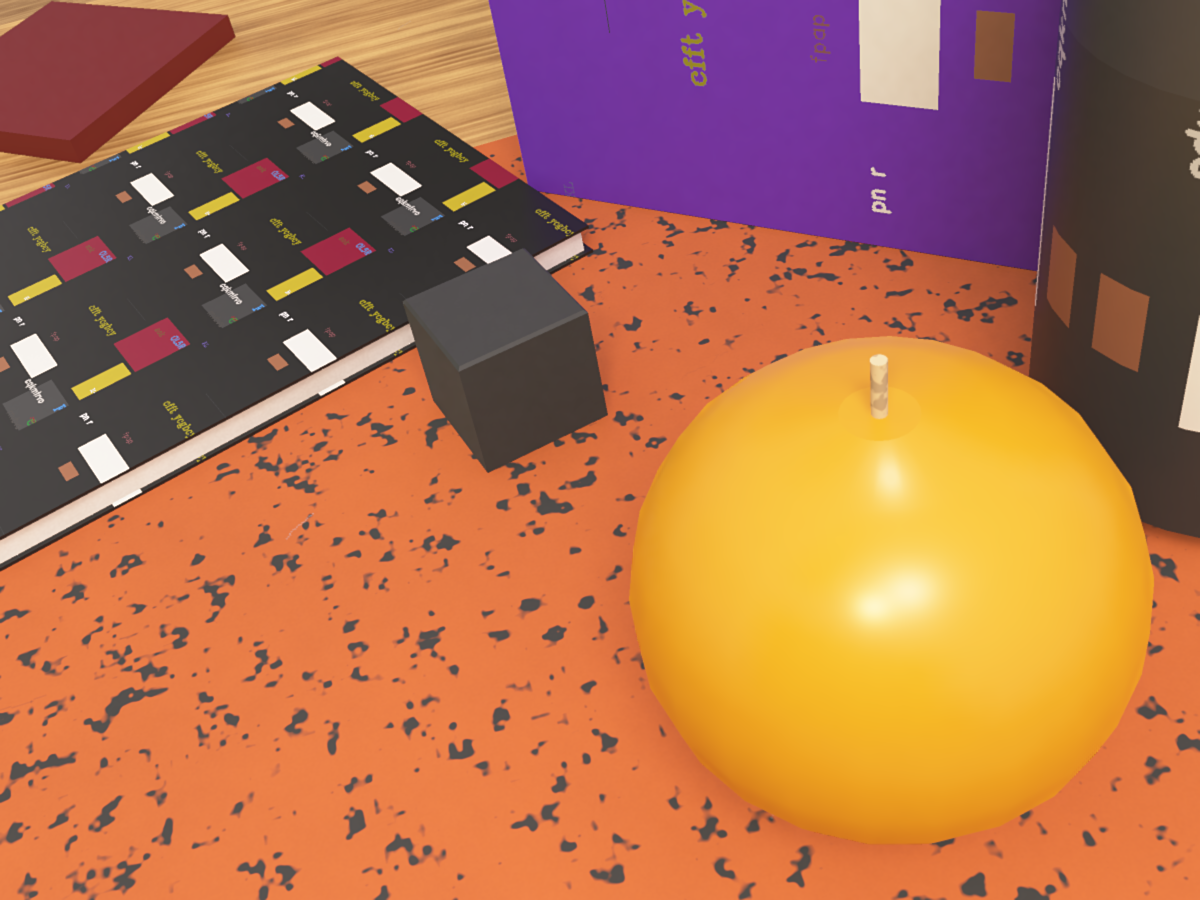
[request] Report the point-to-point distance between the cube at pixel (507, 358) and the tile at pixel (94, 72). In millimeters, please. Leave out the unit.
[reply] 277
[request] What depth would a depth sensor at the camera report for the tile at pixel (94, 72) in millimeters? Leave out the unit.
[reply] 493
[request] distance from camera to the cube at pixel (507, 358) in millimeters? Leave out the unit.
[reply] 301
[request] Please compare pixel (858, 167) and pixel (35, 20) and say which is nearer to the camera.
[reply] pixel (858, 167)
